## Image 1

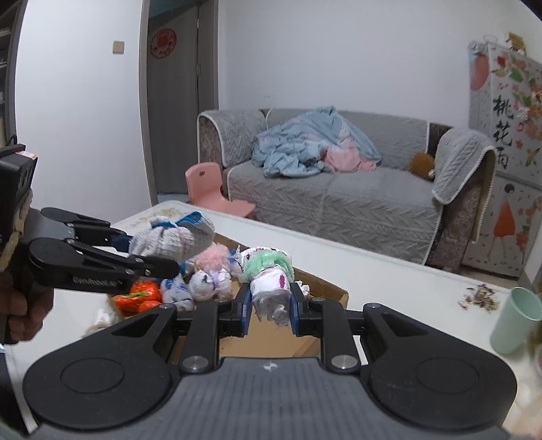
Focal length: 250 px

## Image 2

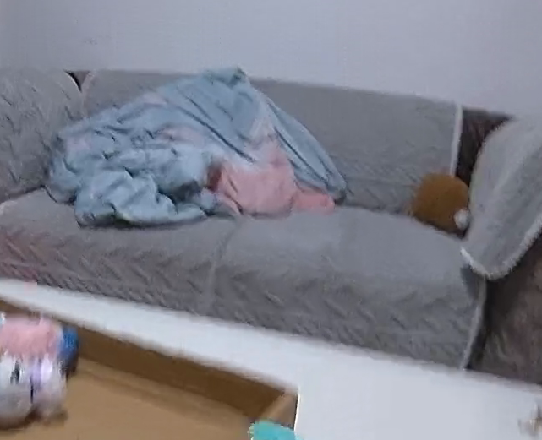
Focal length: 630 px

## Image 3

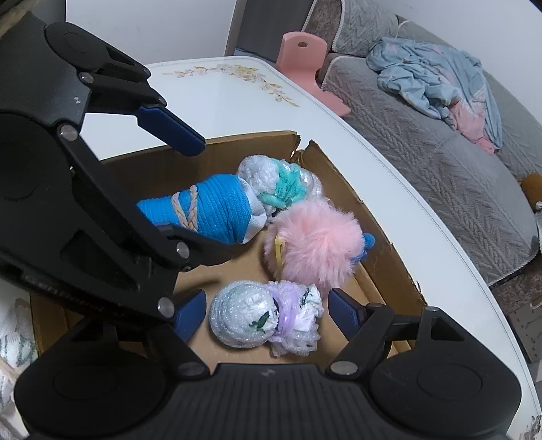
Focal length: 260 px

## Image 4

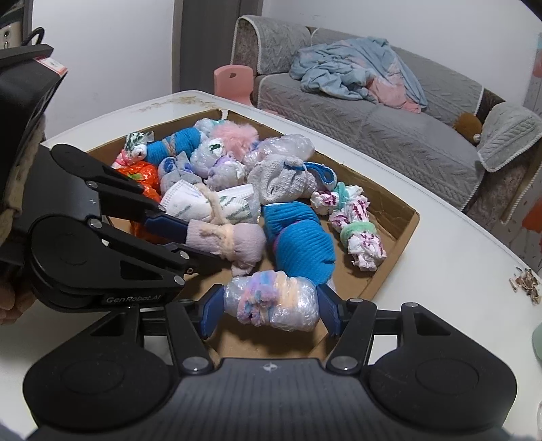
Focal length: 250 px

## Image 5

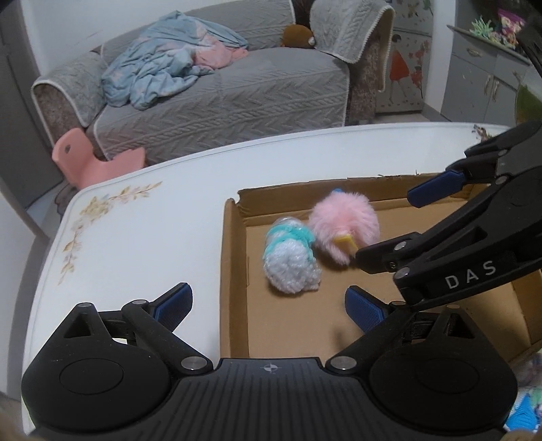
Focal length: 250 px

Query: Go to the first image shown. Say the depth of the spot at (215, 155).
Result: 4.7 feet
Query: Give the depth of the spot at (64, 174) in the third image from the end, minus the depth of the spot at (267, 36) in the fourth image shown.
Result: -3.2 feet
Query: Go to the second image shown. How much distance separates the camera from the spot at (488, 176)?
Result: 4.7 feet
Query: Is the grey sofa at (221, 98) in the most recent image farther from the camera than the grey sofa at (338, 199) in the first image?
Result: no
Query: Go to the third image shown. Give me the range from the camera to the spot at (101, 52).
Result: 0.3 feet
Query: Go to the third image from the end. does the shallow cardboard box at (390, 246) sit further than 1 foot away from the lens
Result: no
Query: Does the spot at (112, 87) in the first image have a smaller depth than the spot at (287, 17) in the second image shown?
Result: yes
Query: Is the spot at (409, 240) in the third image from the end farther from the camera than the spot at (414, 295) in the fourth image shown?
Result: yes
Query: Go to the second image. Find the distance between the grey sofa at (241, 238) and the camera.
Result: 4.6 feet
